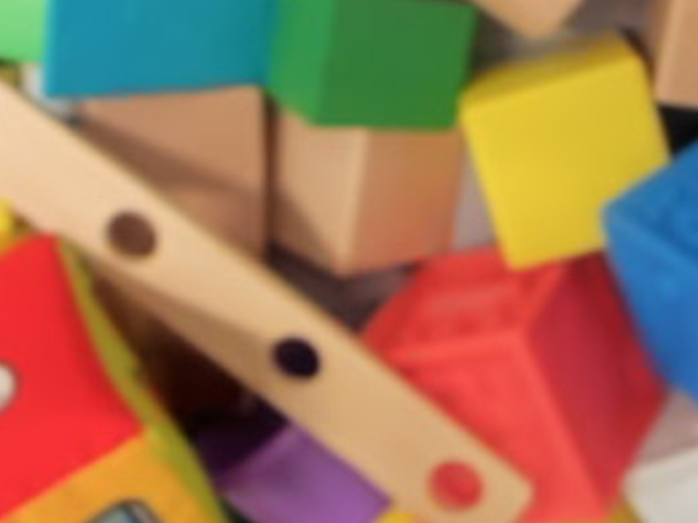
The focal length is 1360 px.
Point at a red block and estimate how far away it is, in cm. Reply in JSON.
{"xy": [530, 355], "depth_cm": 32.0}
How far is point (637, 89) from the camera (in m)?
0.327
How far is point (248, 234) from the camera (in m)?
0.367
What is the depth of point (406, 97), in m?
0.339
